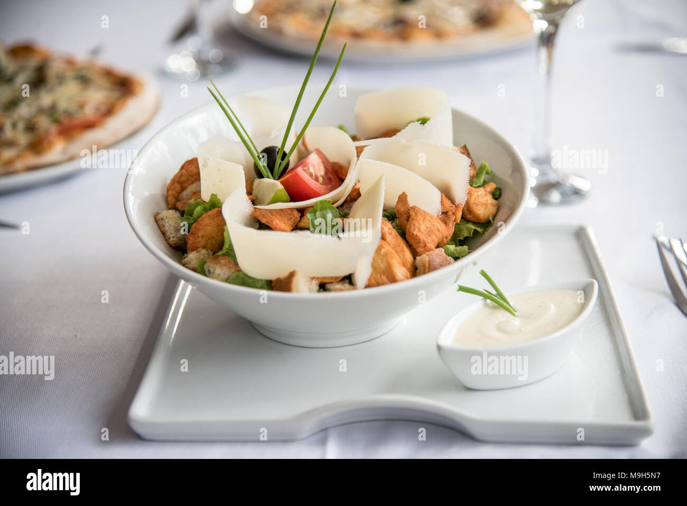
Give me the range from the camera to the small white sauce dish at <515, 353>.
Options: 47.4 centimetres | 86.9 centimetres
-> 47.4 centimetres
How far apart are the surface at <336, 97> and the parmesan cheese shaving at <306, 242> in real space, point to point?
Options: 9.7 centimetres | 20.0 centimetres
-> 20.0 centimetres
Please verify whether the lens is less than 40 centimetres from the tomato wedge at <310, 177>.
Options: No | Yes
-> No
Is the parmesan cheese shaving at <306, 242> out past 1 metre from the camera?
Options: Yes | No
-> No
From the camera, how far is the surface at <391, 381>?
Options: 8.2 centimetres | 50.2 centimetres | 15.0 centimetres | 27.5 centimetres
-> 50.2 centimetres
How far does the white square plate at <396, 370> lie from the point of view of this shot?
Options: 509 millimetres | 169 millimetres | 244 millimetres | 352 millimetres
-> 509 millimetres
